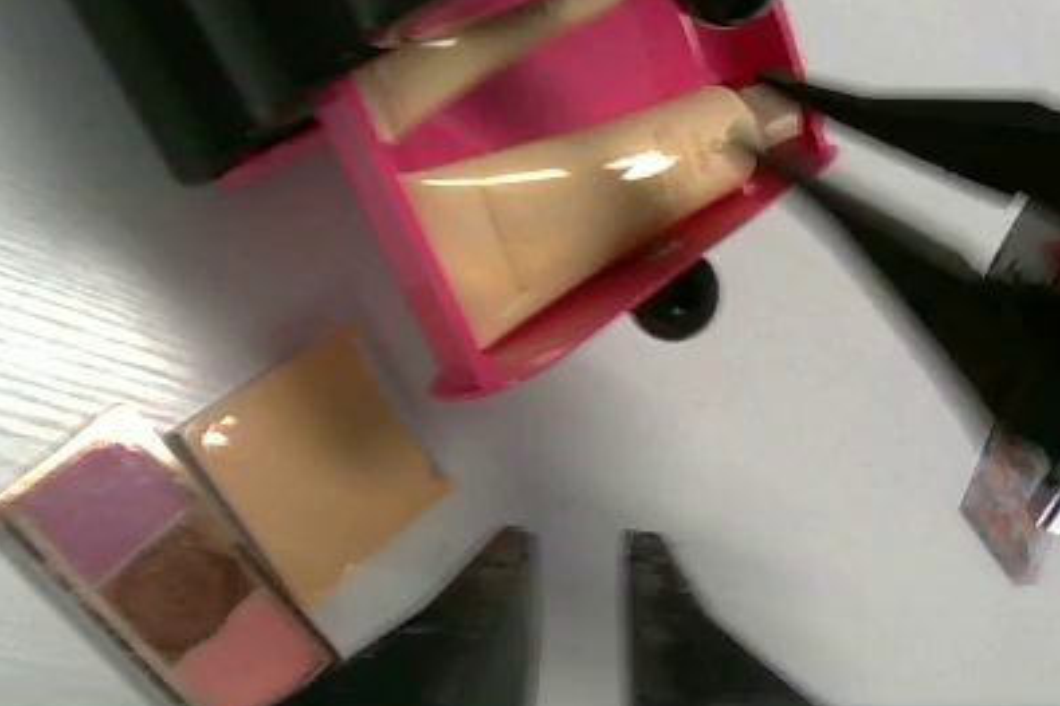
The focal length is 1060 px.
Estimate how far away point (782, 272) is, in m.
0.492
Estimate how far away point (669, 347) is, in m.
0.442
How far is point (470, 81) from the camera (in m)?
0.290
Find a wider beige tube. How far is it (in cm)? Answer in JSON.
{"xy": [524, 221], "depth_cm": 29.4}
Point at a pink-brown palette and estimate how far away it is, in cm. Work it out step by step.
Pixel: (114, 519)
Opposite edges: (103, 630), (230, 527)
Size in pixels = √((230 - 103)² + (630 - 527)²) = 164 px
Real size ≈ 4.4 cm
Distance = focal length × real size / size in pixels = 1060 × 4.4 / 164 = 28.4 cm
